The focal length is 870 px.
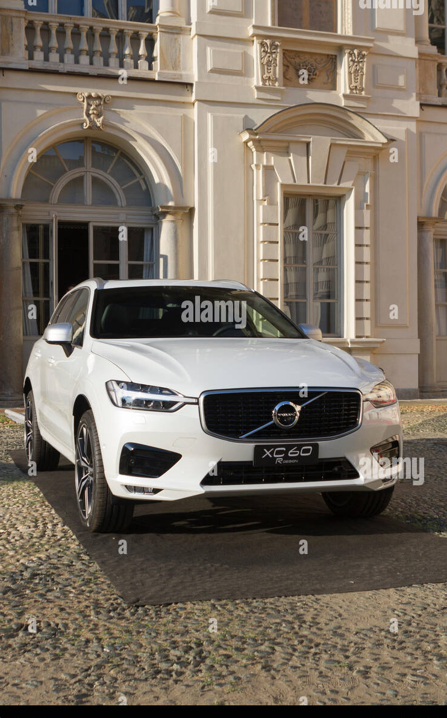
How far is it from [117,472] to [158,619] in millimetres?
1184

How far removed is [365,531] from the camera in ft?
17.0

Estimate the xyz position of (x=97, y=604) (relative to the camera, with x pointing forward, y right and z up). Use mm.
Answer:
(3770, -545, -1065)

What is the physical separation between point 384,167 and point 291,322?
31.8ft

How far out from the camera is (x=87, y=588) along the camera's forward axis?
401 cm

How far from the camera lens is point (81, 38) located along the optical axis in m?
13.8

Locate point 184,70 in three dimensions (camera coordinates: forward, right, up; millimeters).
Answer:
(14208, -642, 4773)

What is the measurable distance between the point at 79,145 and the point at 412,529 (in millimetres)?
10680

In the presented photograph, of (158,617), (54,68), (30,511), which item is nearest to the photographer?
(158,617)

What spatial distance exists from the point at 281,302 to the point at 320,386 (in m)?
9.90

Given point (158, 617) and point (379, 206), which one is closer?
point (158, 617)

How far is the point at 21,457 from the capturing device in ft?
27.5

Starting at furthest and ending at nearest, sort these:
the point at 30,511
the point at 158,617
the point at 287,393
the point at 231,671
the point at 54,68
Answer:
the point at 54,68
the point at 30,511
the point at 287,393
the point at 158,617
the point at 231,671

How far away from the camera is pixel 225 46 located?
14.2 m

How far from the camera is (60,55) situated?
13.8 m

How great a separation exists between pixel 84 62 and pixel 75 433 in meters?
9.90

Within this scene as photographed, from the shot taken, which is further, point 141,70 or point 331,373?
point 141,70

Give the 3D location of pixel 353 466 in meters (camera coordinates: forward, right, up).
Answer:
(4.83, 0.72, -0.60)

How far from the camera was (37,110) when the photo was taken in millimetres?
13552

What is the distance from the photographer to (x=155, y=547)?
4.75 metres

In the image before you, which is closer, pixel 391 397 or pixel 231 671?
pixel 231 671

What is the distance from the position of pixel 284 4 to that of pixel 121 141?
3800 millimetres

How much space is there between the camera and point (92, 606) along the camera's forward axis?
375 centimetres
